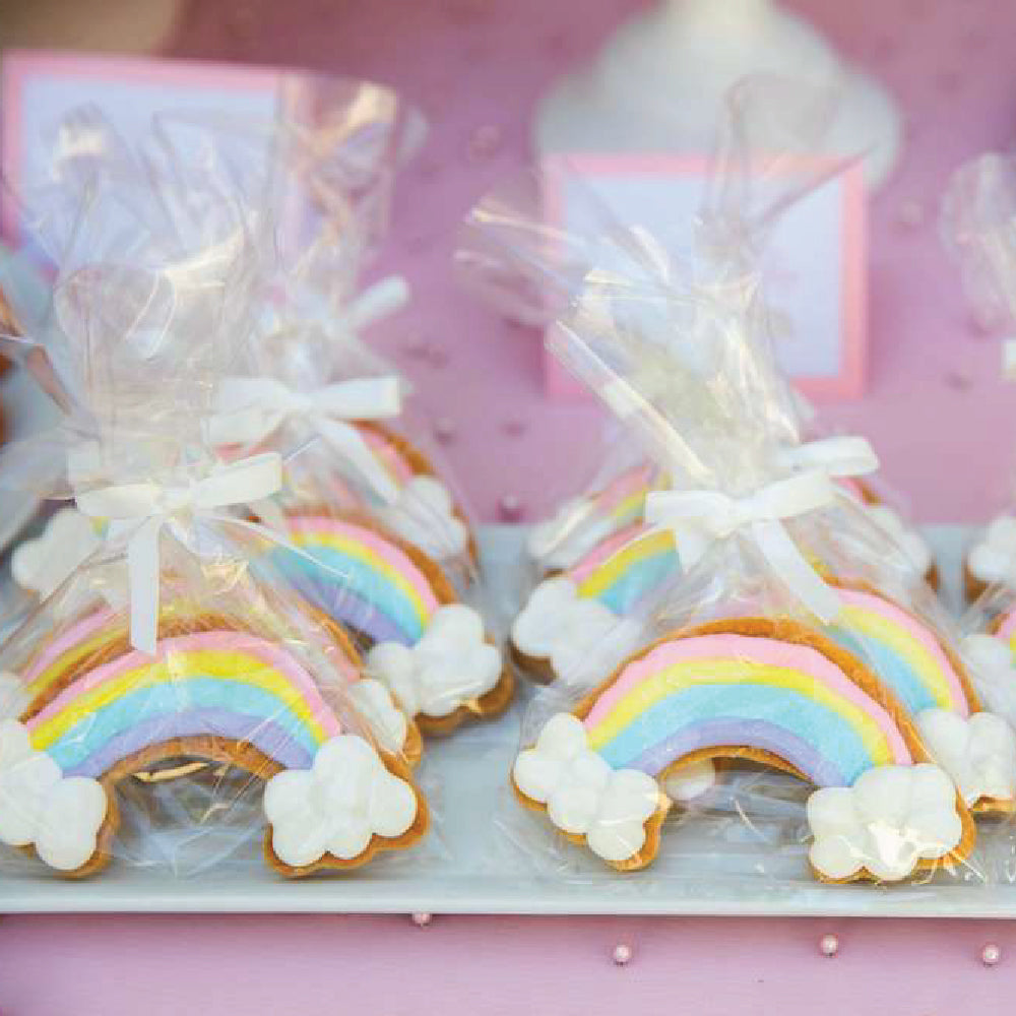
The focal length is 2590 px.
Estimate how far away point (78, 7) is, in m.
0.78
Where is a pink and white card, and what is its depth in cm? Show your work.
Pixel: (788, 255)
Edge pixels: (548, 167), (865, 313)
Size in pixels = √((865 - 548)² + (313 - 167)²) = 349 px
True size ≈ 9.3 cm
Depth = focal length · true size / size in pixels = 2590 · 9.3 / 349 = 69.0 cm
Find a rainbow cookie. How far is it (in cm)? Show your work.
Pixel: (756, 724)
Edge pixels: (545, 724), (947, 777)
Size in pixels = √((947 - 545)² + (777 - 724)²) = 405 px
True size ≈ 8.3 cm
Depth = focal length · true size / size in pixels = 2590 · 8.3 / 405 = 53.1 cm
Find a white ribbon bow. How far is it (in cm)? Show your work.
Pixel: (162, 513)
Edge pixels: (127, 564), (275, 452)
Size in pixels = √((275 - 127)² + (564 - 452)²) = 186 px
True size ≈ 4.0 cm
Depth = focal length · true size / size in pixels = 2590 · 4.0 / 186 = 55.7 cm
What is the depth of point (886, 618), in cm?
55.4
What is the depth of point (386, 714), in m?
0.56
